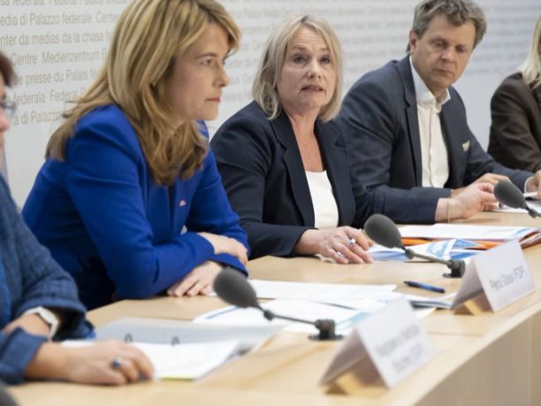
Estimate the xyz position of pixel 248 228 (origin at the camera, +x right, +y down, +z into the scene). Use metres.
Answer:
(-0.06, 0.07, 3.26)

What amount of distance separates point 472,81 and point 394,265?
3648mm

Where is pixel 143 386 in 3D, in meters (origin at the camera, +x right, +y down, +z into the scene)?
(-0.19, 0.27, 1.80)

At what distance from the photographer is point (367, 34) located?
547 cm

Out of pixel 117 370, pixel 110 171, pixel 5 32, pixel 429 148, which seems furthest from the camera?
pixel 429 148

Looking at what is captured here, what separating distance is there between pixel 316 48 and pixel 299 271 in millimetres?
853

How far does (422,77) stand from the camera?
4.26m

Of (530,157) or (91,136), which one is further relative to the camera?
(530,157)

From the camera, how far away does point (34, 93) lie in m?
3.64

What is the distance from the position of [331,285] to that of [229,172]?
80cm

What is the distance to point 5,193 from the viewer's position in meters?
2.18

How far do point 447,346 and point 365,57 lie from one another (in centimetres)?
356

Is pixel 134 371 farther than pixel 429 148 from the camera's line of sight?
No

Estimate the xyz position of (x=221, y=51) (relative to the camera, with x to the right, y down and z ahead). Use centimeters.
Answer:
(-11, -34, 273)

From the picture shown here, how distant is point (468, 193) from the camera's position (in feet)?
12.2

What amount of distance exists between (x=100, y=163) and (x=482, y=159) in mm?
2285

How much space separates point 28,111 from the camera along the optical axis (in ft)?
11.9

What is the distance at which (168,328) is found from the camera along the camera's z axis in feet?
7.16

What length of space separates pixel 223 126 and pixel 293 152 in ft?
0.70

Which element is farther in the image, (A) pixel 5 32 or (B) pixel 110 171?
(A) pixel 5 32

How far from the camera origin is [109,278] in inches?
108

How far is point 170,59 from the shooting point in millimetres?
2657

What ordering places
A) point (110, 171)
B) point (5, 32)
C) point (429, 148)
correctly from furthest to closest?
point (429, 148)
point (5, 32)
point (110, 171)
